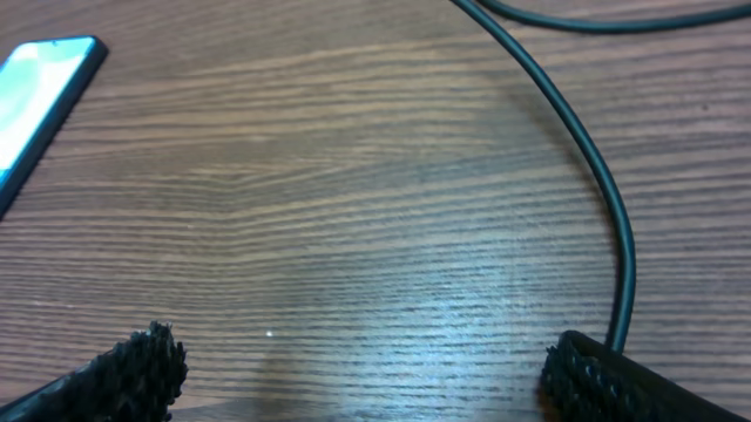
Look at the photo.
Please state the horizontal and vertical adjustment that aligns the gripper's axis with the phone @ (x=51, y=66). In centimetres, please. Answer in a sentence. The gripper should go 20.2 cm to the left and 5.5 cm up.
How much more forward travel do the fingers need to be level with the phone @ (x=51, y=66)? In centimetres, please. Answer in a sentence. Ignoring sideways offset, the phone @ (x=51, y=66) is ahead of the fingertips along the approach axis by 17.8 cm.
